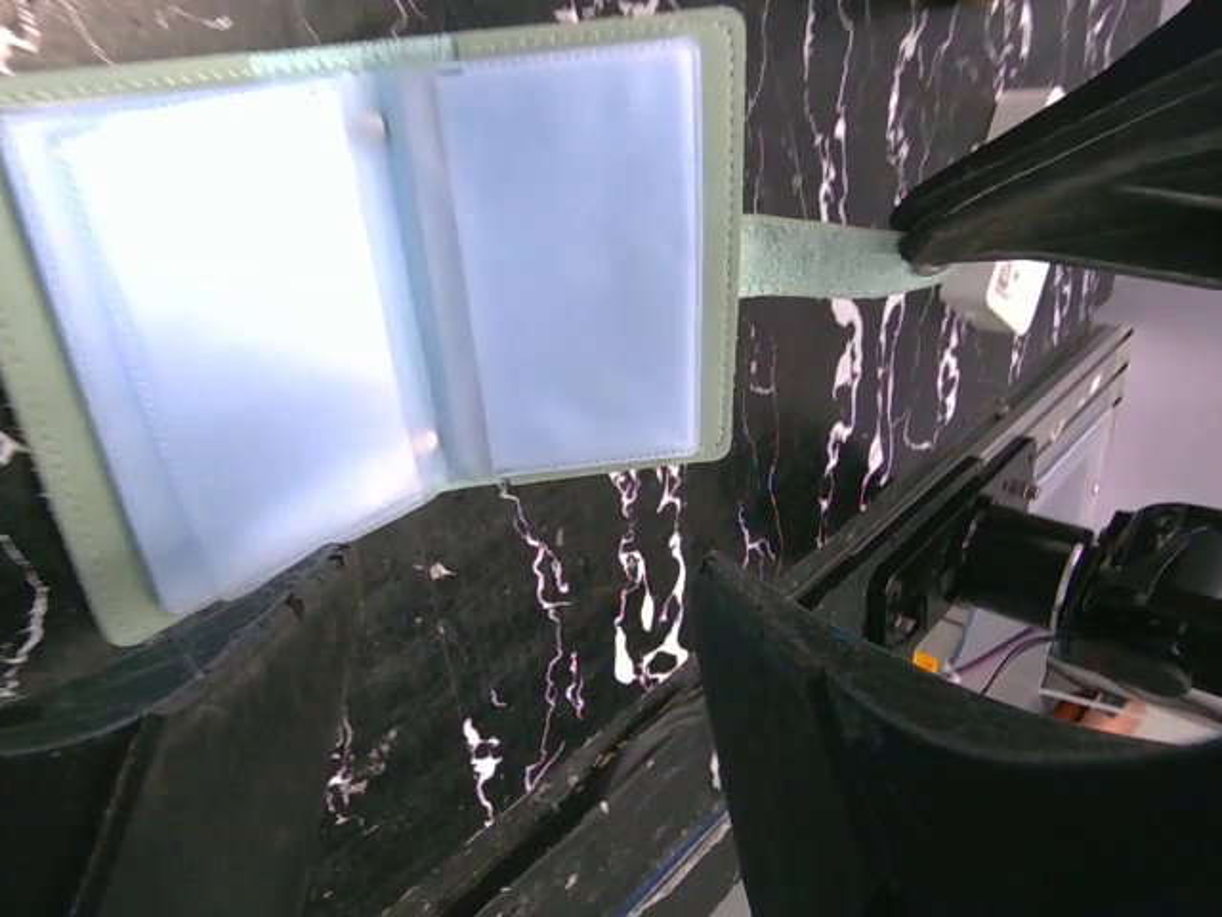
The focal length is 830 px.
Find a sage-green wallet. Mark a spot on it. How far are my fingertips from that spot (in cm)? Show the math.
Where the fingertips would meet: pixel (521, 565), depth ≈ 14.9 cm
Sage-green wallet: pixel (350, 266), depth ≈ 17.3 cm
Ahead = object depth - fingertip depth = 17.3 - 14.9 = 2.4 cm
Right of the fingertips ≈ -3.6 cm
Down from the fingertips ≈ -6.0 cm
Total distance = √(ahead² + right² + down²) = √(2.4² + (-3.6)² + (-6.0)²) = 7.4 cm
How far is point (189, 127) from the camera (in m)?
0.145
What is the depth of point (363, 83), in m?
0.166
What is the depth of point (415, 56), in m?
0.171
